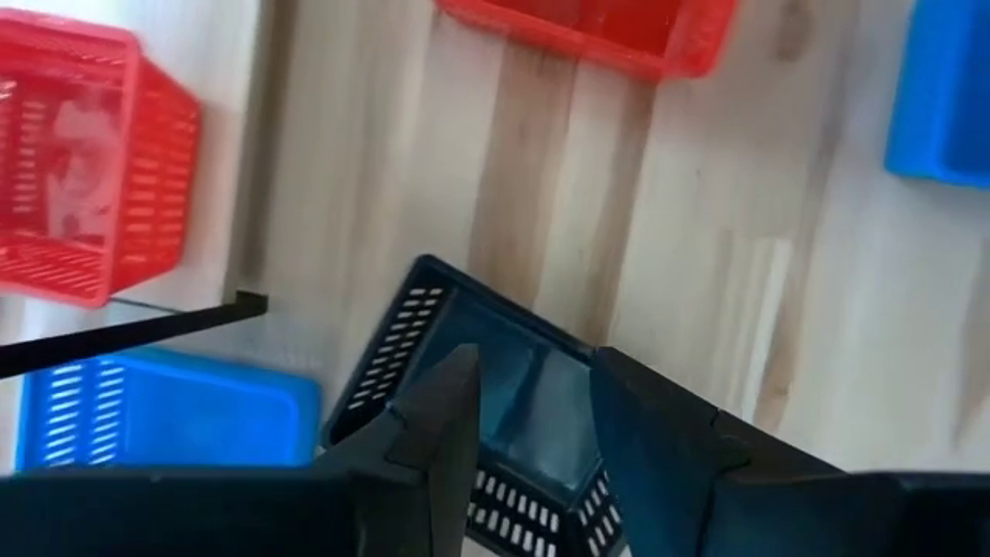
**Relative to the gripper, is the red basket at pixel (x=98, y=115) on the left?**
Yes

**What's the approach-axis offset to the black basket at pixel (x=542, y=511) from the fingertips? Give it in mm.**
129 mm

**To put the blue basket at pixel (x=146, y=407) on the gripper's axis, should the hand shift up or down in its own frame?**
Down

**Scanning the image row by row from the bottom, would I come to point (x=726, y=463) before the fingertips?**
Yes

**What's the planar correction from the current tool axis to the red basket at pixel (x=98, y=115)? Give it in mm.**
225 mm to the left / 49 mm up

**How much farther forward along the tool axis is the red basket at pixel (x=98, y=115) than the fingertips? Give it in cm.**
18.2 cm

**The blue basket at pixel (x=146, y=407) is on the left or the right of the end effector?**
Left

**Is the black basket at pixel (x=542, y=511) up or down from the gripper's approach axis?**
Down

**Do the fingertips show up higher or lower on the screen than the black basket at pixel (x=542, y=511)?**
Higher

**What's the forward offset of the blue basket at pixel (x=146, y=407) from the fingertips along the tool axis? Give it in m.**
0.176 m

